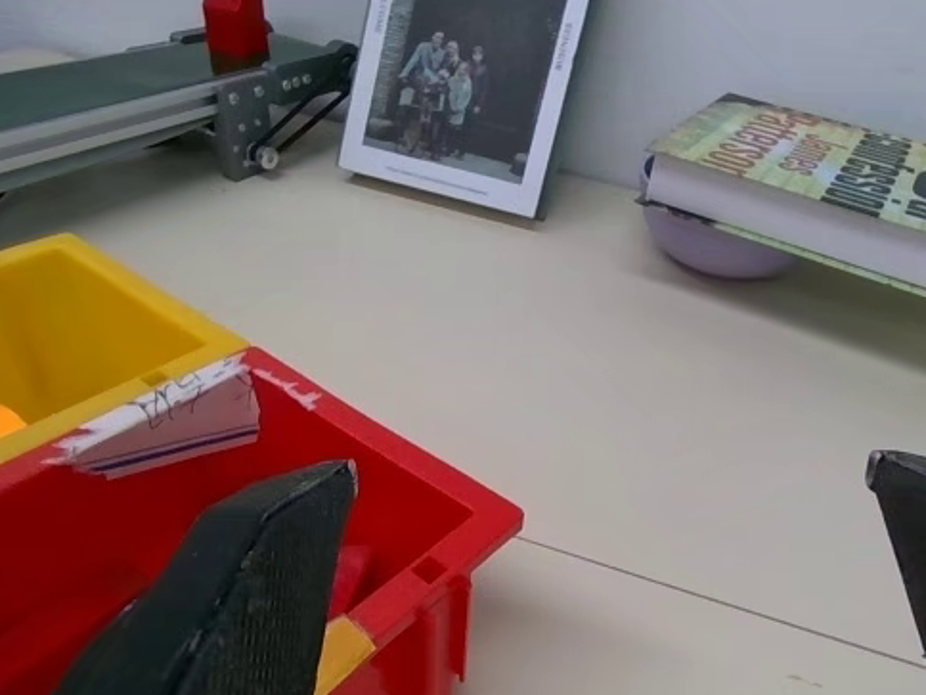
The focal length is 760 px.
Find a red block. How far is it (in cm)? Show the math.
Position in the image: (232, 2)
Edges: (203, 18), (263, 6)
Apparent size = sqrt((263 - 203)^2 + (18 - 6)^2) = 61 px
Real size: about 4.3 cm
Depth = focal length * real size / apparent size = 760 * 4.3 / 61 = 53.6 cm
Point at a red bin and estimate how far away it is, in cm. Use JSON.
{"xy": [396, 531], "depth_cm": 24.1}
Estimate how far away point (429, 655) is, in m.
0.206
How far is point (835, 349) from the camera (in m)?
0.469
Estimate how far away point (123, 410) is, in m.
0.232
